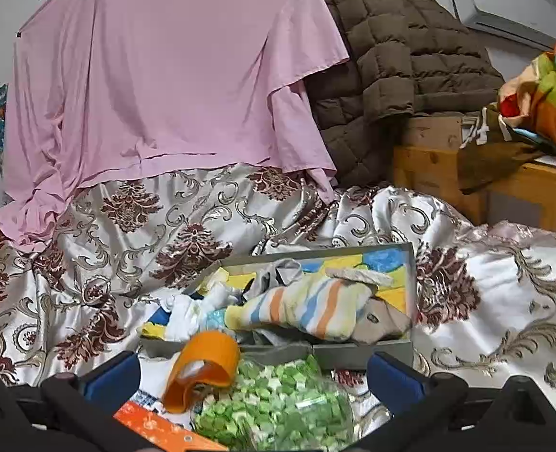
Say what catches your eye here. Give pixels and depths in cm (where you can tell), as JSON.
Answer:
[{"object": "striped sock", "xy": [298, 308], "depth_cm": 36.1}, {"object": "orange-and-white carton", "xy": [159, 430], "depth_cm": 25.9}, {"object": "pink sheet", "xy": [169, 71], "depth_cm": 109.3}, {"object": "shallow grey box", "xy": [410, 272], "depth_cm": 49.3}, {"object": "brown quilted jacket", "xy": [398, 61], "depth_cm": 71.8}, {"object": "orange band", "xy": [205, 367]}]

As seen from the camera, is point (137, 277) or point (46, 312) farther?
point (137, 277)

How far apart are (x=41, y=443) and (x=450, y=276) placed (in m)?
0.468

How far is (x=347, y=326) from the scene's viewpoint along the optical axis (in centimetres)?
33.4

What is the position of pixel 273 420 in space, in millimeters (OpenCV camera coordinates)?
(-2, 158, 261)

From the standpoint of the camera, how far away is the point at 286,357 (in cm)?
33.6

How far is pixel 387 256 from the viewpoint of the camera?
0.540 m

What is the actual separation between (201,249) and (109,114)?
72.6 cm

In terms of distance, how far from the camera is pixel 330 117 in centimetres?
93.2

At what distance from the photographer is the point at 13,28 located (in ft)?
3.191

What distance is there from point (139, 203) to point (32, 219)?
350 millimetres

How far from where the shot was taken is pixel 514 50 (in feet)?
4.598

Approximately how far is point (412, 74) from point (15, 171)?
1.292m

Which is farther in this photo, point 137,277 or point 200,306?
point 137,277

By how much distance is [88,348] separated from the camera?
1.364 ft

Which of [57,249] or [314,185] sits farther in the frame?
[314,185]

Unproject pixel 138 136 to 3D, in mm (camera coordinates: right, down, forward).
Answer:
(-457, -307, 1093)

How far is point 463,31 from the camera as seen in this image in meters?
0.834
